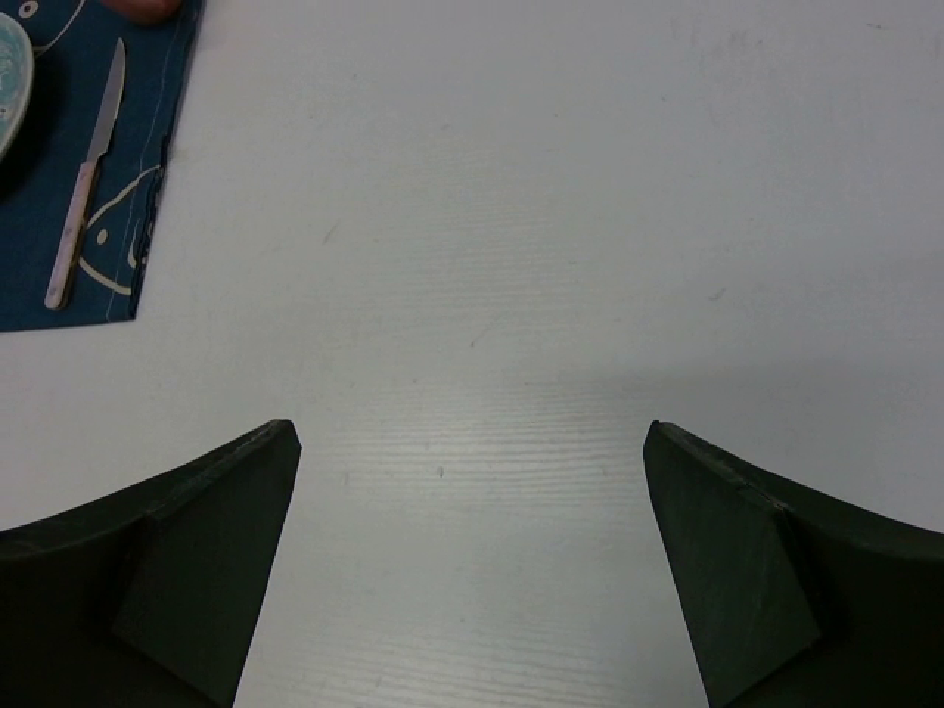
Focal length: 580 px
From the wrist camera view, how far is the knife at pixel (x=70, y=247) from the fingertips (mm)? approx 387 millimeters
